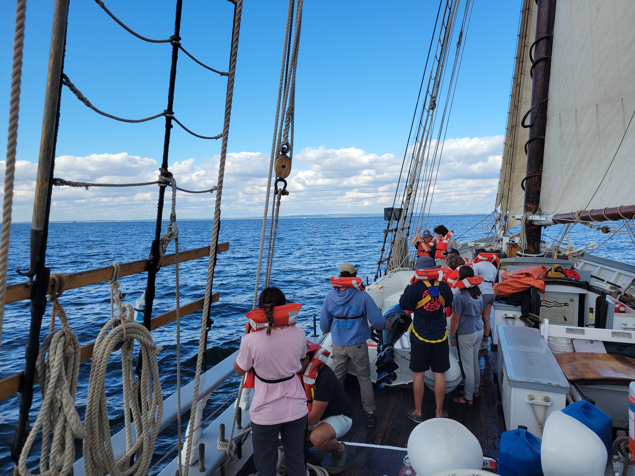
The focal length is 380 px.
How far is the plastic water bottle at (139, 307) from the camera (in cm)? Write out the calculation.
Endpoints: (145, 290), (142, 323)
Actual size ~ 23.6 cm
Size in the image = sqrt((145 - 142)**2 + (323 - 290)**2) = 33 px
Distance from the camera = focal length * actual size / size in the image = 380 * 23.6 / 33 = 271.8 cm
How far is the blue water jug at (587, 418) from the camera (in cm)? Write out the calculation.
Endpoints: (561, 409), (610, 458)
Actual size ~ 40.0 cm
Size in the image = sqrt((610 - 561)**2 + (458 - 409)**2) = 69 px
Distance from the camera = focal length * actual size / size in the image = 380 * 40.0 / 69 = 220.3 cm
